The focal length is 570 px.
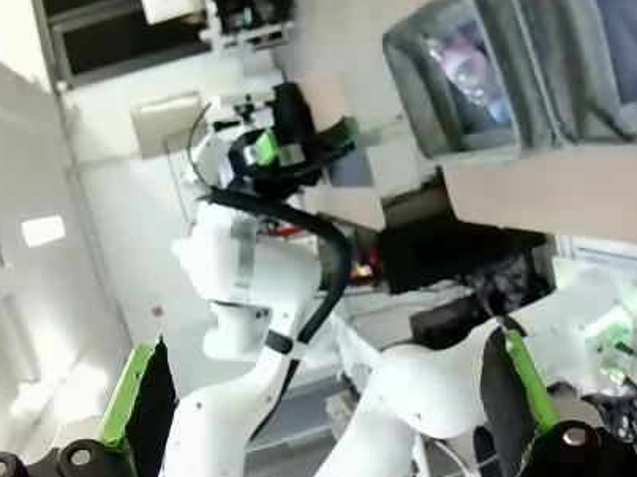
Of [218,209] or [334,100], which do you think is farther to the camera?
[334,100]

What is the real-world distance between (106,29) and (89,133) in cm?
115.0

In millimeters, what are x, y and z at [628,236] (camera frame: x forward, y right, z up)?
(588, 347, -2)

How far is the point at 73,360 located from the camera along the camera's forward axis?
385.6cm

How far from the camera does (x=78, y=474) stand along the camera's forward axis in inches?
3.61

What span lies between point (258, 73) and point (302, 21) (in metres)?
1.178

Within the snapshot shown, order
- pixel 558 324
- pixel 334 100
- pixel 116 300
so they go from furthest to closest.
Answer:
pixel 116 300, pixel 334 100, pixel 558 324

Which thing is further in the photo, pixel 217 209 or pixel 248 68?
pixel 248 68

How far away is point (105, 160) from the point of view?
5.477m

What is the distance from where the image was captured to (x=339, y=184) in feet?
7.343

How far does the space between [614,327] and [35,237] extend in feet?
12.748

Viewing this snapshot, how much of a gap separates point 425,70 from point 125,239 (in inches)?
201.85

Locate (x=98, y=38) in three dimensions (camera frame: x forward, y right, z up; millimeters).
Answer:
(5534, -2296, 2088)

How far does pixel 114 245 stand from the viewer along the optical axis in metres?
5.532

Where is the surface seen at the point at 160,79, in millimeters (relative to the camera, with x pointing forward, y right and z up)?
(5663, -1620, 1629)

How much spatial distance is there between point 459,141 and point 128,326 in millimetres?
5290

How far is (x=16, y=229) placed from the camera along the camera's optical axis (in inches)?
136.73

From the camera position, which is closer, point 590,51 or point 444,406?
point 590,51

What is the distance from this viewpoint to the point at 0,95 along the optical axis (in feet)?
12.314

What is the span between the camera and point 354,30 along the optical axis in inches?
143.69

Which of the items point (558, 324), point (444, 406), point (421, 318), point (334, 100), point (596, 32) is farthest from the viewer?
point (421, 318)

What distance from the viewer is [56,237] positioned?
4312 mm

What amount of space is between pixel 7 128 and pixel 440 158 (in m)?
3.845
